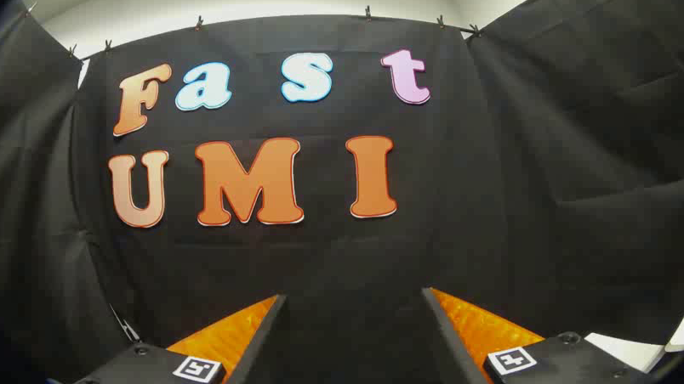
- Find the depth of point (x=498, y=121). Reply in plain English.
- About 99.4 cm.
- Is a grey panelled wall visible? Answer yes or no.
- no
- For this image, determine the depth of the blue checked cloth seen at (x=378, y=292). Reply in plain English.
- I don't see the blue checked cloth anywhere in the frame.
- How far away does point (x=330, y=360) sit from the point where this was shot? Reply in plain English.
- 87.9 cm or so.
